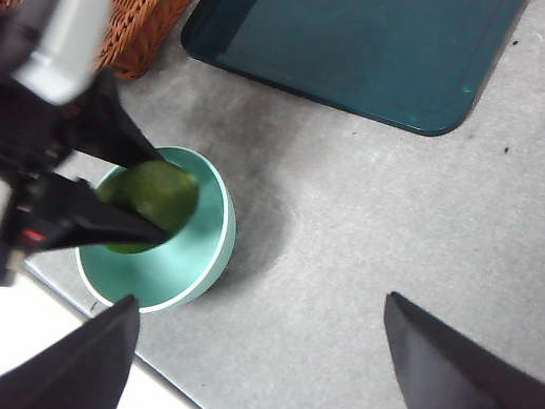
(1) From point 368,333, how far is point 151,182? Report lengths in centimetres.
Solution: 17.0 centimetres or so.
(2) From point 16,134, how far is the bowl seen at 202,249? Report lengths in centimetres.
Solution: 16.8 centimetres or so.
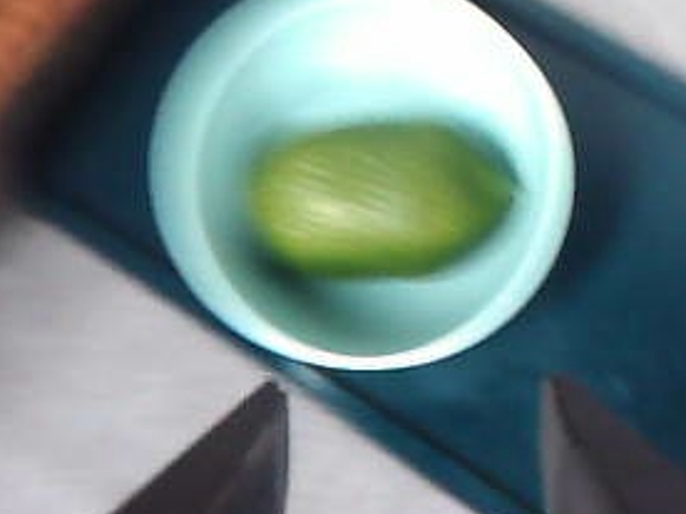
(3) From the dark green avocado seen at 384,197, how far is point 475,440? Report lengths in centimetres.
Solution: 9.1 centimetres or so.
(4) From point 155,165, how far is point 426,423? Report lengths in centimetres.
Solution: 13.2 centimetres or so.
